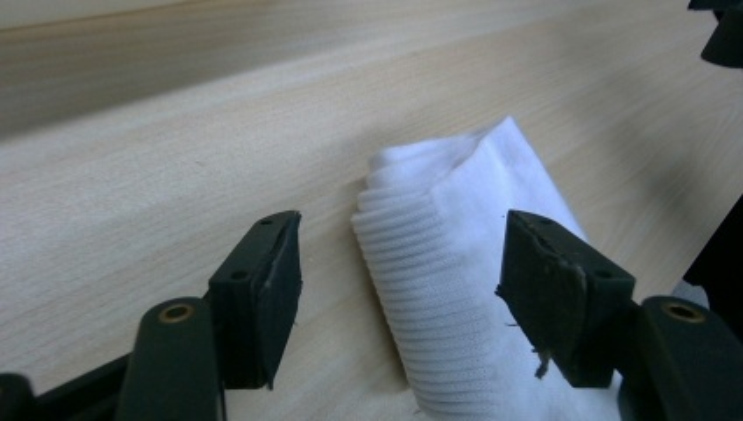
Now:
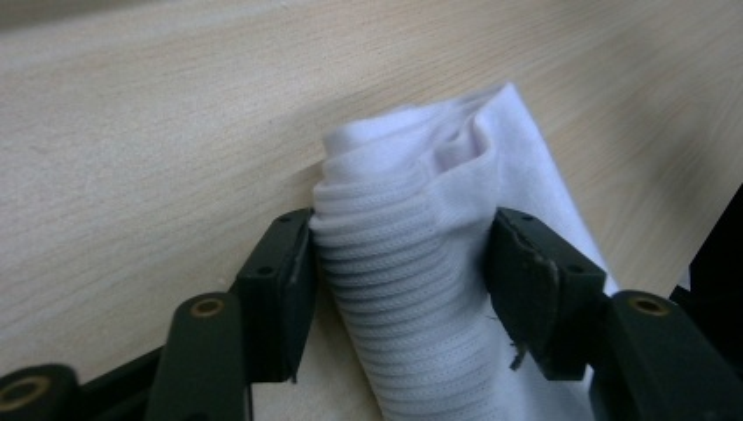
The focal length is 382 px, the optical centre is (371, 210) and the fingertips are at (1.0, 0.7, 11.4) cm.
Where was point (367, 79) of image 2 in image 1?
[409, 118]
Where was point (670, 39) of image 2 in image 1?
[657, 85]
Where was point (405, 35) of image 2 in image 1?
[436, 86]
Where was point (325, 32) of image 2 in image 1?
[379, 85]
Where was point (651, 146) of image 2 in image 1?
[642, 173]
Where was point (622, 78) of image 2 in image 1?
[615, 116]
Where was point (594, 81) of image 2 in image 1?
[589, 120]
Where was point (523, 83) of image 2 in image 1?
[528, 121]
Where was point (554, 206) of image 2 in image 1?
[558, 217]
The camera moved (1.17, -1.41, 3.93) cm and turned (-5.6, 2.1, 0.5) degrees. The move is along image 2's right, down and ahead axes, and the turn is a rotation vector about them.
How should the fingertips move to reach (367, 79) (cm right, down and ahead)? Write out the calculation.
Match in image 1: (409, 118)
Lens distortion: small
With the camera's turn undone = (409, 118) rotated by (5.6, -2.1, -0.5) degrees = (395, 77)
Parallax in x = 395 - 367 = 28 px
Pixels from centre = 395 - 371 = 24 px
Depth = (focal length × move right - pixels from centre × move ahead) / parallax = (382 × 1.17 - 24 × 3.93) / 28 = (446.94 - 94.32) / 28 = 352.62 / 28 = 12.6 cm
Right of the camera = (x - centre x) × depth / focal length = (367 - 371) × 12.6 / 382 = -0.1 cm
Down from the camera = (y - centre y) × depth / focal length = (79 - 210) × 12.6 / 382 = -4.3 cm
From the fingertips = (right, down, depth) - fingertips = (-0.1, -4.3, 12.6) - (1.0, 0.7, 11.4) = (-1.1, -5.0, 1.2) cm
Between the fingers? no
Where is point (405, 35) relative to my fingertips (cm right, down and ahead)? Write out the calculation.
Match in image 1: (436, 86)
Lens distortion: small
With the camera's turn undone = (436, 86) rotated by (5.6, -2.1, -0.5) degrees = (423, 44)
Parallax in x = 423 - 405 = 18 px
Pixels from centre = 423 - 371 = 52 px
Depth = (focal length × move right - pixels from centre × move ahead) / parallax = (382 × 1.17 - 52 × 3.93) / 18 = (446.94 - 204.36) / 18 = 242.58 / 18 = 13.5 cm
Right of the camera = (x - centre x) × depth / focal length = (405 - 371) × 13.5 / 382 = 1.2 cm
Down from the camera = (y - centre y) × depth / focal length = (35 - 210) × 13.5 / 382 = -6.2 cm
From the fingertips = (right, down, depth) - fingertips = (1.2, -6.2, 13.5) - (1.0, 0.7, 11.4) = (0.2, -6.9, 2.1) cm
Between the fingers? no
